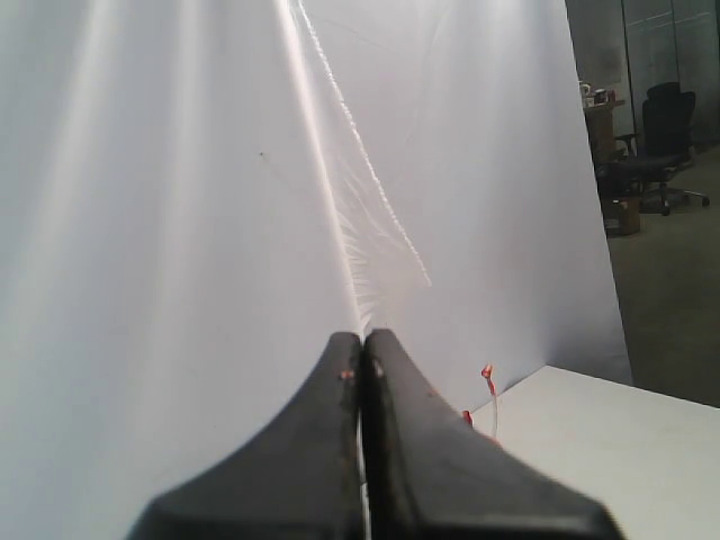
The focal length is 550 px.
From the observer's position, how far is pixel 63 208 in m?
0.539

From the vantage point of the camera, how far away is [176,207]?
59.9 centimetres

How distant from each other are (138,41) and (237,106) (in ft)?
0.385

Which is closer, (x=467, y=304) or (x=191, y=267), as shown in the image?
(x=191, y=267)

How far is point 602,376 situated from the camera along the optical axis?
1.005 meters

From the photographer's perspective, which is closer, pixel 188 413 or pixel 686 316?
pixel 188 413

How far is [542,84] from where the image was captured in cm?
92.0

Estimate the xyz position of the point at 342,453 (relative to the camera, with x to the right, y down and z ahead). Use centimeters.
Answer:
(-0.2, 2.7, 7.1)

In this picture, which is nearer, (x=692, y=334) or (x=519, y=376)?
(x=519, y=376)

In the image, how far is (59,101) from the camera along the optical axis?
52.8cm

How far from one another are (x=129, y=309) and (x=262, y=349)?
161 mm

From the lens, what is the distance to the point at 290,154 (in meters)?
0.668

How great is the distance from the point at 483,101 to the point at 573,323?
0.424m

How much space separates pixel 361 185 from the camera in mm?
743

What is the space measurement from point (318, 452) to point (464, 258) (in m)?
0.813

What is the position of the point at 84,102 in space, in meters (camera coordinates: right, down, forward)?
(-0.264, -0.137, 0.541)

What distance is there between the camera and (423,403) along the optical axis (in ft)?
0.285
